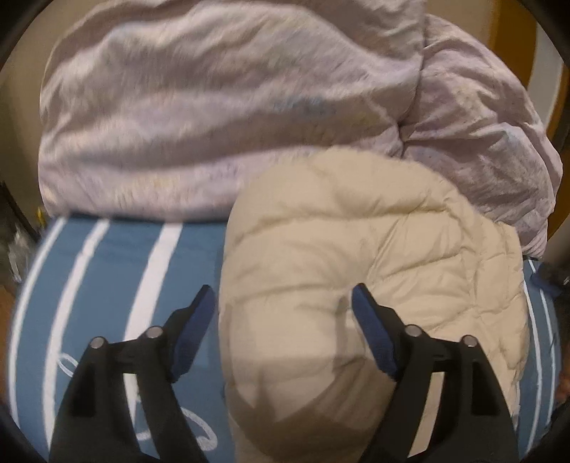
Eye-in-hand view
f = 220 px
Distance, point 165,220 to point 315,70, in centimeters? I get 25.0cm.
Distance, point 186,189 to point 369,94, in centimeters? I get 22.5cm.
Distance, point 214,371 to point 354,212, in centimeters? I get 18.2cm.
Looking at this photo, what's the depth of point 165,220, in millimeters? Approximately 260mm.
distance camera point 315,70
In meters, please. Point 315,70 sits about 0.164m away.
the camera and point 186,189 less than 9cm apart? No
